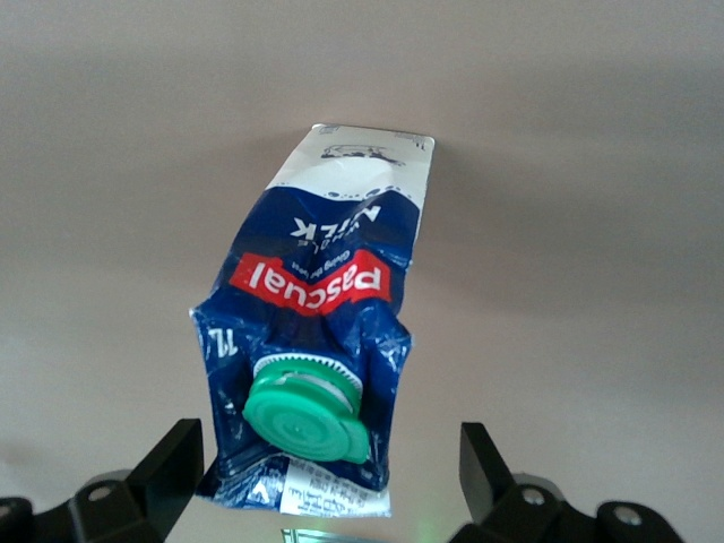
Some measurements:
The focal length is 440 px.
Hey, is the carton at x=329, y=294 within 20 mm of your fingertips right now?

no

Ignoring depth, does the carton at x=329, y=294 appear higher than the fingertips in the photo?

yes

